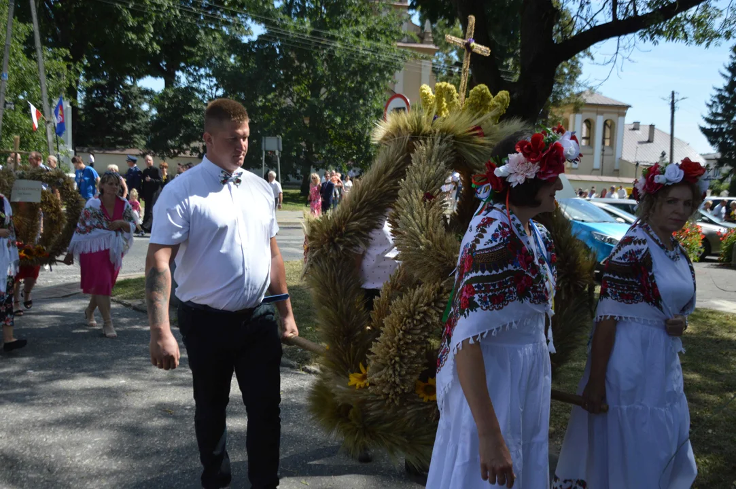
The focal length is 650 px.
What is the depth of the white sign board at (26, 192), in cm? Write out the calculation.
Endpoints: (11, 191), (41, 191)
True size: about 33.5 cm
Size in pixels = 41 - 11 = 30 px
Distance from the camera = focal length * true size / size in pixels = 650 * 33.5 / 30 = 725.8 cm
